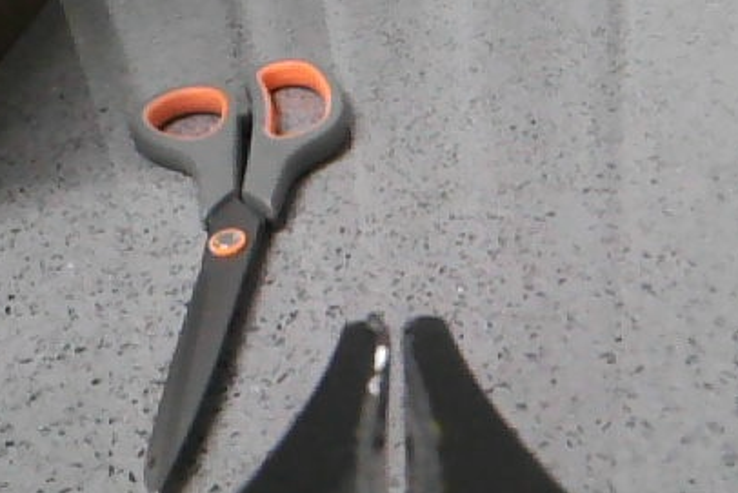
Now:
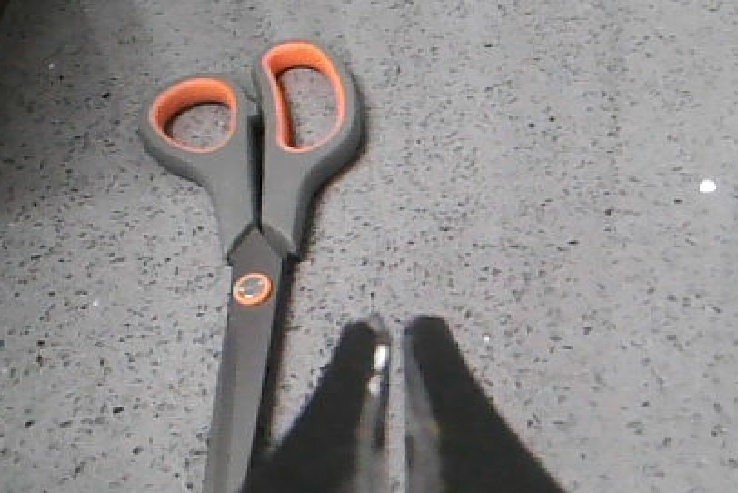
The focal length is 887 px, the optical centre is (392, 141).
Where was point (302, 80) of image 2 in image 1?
[293, 97]
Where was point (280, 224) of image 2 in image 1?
[260, 192]
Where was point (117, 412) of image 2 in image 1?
[80, 350]
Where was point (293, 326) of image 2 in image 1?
[266, 281]
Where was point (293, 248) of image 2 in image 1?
[272, 214]
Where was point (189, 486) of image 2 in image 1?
[146, 411]
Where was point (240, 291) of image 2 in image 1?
[215, 243]
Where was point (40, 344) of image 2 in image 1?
[10, 298]
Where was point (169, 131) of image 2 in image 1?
[160, 129]
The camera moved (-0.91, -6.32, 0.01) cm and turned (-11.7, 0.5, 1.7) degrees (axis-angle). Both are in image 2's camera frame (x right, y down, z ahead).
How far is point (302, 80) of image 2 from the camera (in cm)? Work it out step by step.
Same point in image 1: (293, 97)
Lens distortion: small
Corrected for the turn = (293, 97) rotated by (11.7, -0.5, -1.7) degrees = (278, -86)
Disparity in y = -86 - 80 = -166 px
Pixels from centre = -86 - 141 = -227 px
Depth = (focal length × move down - pixels from centre × move ahead) / disparity = (887 × (-6.32) - (-227) × 0.01) / (-166) = (-5605.84 - (-2.27)) / (-166) = -5603.57 / (-166) = 33.8 cm
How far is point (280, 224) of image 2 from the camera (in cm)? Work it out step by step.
Same point in image 1: (260, 192)
Lens distortion: small
Corrected for the turn = (260, 192) rotated by (11.7, -0.5, -1.7) degrees = (250, 14)
Disparity in y = 14 - 224 = -210 px
Pixels from centre = 14 - 141 = -127 px
Depth = (focal length × move down - pixels from centre × move ahead) / disparity = (887 × (-6.32) - (-127) × 0.01) / (-210) = (-5605.84 - (-1.27)) / (-210) = -5604.57 / (-210) = 26.7 cm
